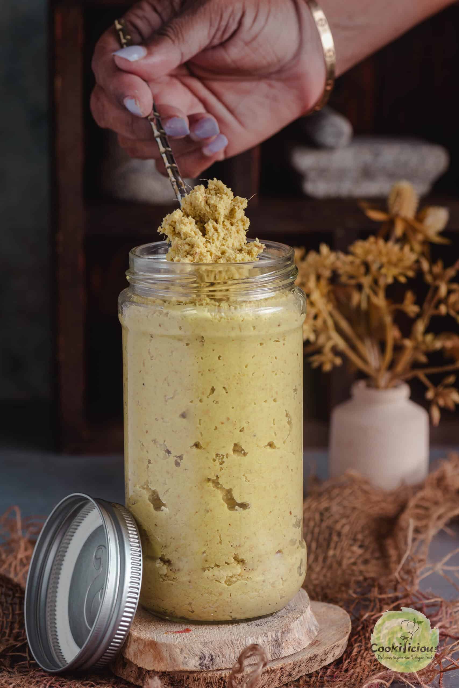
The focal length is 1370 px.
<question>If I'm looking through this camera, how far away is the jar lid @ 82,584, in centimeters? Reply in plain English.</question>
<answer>In this image, the depth of the jar lid @ 82,584 is roughly 59.9 centimeters.</answer>
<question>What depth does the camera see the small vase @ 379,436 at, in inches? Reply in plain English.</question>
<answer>Looking through the camera, the small vase @ 379,436 is about 30.7 inches away.</answer>
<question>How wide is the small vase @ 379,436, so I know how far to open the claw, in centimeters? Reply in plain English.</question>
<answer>To grasp the small vase @ 379,436, the gripper must open about 6.0 centimeters.</answer>
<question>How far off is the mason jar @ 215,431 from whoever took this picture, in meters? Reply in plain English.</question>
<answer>The distance from the camera to the mason jar @ 215,431 is 0.566 meters.</answer>
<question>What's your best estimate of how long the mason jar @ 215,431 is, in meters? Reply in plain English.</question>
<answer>Along its longest axis, the mason jar @ 215,431 measures 0.147 meters.</answer>
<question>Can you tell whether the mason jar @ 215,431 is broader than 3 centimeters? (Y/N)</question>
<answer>Y.</answer>
